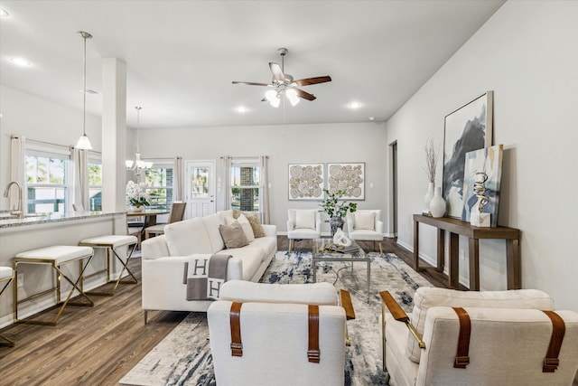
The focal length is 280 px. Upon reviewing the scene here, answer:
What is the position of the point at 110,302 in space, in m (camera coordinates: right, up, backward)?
(-1.94, -1.19, -2.99)

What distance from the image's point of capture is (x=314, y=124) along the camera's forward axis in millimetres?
7316

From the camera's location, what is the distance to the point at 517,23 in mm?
2465

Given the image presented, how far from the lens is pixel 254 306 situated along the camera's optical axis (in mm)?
1104

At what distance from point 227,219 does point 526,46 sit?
3.73 m

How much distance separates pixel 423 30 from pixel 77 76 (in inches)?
196

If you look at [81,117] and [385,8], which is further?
[81,117]

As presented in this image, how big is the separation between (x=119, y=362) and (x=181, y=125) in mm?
6564

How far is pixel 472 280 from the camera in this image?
262 centimetres

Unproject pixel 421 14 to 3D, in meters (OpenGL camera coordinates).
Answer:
(1.34, 1.80, -2.78)

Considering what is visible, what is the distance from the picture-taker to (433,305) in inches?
44.0

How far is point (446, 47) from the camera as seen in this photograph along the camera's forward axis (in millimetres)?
3418

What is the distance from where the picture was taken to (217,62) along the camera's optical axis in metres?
3.83

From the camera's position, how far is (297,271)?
3975 millimetres

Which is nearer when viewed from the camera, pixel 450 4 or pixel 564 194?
pixel 564 194

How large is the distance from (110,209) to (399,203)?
5469 mm

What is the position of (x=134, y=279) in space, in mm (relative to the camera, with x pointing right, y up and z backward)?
(-2043, -1143, -3631)

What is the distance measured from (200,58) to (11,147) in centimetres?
387

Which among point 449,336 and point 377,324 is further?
point 377,324

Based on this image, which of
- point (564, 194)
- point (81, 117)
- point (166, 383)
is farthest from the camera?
point (81, 117)

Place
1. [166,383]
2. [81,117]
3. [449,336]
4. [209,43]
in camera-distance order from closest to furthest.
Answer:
1. [449,336]
2. [166,383]
3. [209,43]
4. [81,117]

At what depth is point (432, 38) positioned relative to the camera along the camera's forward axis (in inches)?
126

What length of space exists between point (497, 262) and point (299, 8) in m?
3.20
